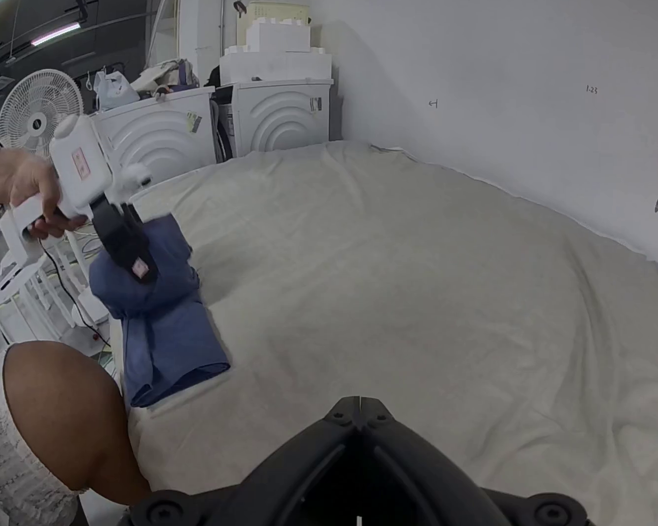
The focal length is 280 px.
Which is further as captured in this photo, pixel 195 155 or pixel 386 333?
pixel 195 155

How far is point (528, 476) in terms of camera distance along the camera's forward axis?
6.69 inches

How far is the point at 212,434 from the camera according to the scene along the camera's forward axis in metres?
0.24

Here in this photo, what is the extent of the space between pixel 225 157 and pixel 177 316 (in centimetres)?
112.0

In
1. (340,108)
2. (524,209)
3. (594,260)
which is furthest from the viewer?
(340,108)

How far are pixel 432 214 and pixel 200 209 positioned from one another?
1.936ft

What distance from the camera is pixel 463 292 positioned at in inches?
15.67

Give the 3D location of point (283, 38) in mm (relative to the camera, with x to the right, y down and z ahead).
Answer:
(-263, -1114, 1115)

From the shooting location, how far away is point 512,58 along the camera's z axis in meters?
0.70

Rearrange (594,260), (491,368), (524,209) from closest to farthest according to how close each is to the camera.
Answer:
(491,368)
(594,260)
(524,209)

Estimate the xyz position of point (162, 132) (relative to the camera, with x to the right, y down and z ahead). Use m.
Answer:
(-0.711, -0.547, 0.982)

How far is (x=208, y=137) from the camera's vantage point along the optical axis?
1125 millimetres

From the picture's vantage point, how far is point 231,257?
1.653ft

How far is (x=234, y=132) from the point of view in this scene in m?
1.19

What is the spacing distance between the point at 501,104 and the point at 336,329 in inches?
40.85

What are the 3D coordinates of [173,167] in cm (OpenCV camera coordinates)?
(-68.6, -41.9, 108.2)

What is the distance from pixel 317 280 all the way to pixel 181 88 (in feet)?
3.77

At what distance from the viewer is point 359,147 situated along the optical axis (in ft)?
3.94

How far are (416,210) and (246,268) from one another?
0.41 m

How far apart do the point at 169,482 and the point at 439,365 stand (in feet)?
1.07

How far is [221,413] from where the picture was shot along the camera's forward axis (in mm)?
264

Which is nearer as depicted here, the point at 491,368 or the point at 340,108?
the point at 491,368

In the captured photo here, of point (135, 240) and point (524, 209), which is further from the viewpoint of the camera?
point (524, 209)
